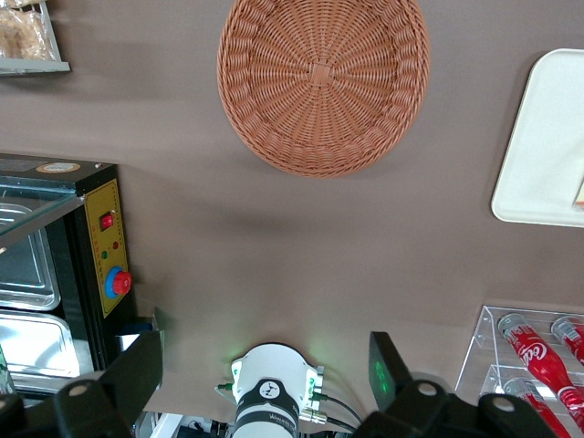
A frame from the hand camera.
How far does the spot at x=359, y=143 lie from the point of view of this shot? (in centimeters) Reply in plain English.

The depth of the spot at x=359, y=143 is 55.6 centimeters.

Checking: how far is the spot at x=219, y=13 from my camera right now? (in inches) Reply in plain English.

From the viewpoint of this photo, the spot at x=219, y=13 is 20.3 inches away.

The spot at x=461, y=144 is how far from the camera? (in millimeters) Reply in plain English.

The range from the camera to the spot at x=461, y=144 is 567 millimeters.

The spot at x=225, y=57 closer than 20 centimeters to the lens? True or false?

false

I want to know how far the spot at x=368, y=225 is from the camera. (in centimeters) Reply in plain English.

In camera coordinates, the spot at x=368, y=225 has a depth of 63.3 centimeters.

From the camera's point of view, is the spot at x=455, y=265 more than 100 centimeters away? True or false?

false

